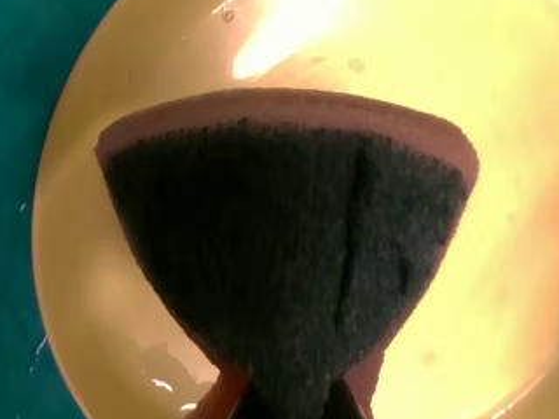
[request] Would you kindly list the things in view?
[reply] A dark fan-shaped object, a yellowish round dish, a teal surface
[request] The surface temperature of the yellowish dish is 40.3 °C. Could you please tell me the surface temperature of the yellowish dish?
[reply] The surface temperature of the yellowish dish is 40.3 °C.
[request] How much further from the lens than point column 303, row 276 is point column 353, row 7?
[reply] 2.8 inches behind.
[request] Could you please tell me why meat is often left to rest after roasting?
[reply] Resting lets the juices settle back through the meat, so less is lost when it is carved.
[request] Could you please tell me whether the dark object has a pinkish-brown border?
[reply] Yes, a pinkish-brown border runs along its edge.
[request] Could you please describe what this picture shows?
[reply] A dark, fan-shaped piece with a pinkish-brown edge is seen from above over a shiny, pale yellow round dish on a teal surface.
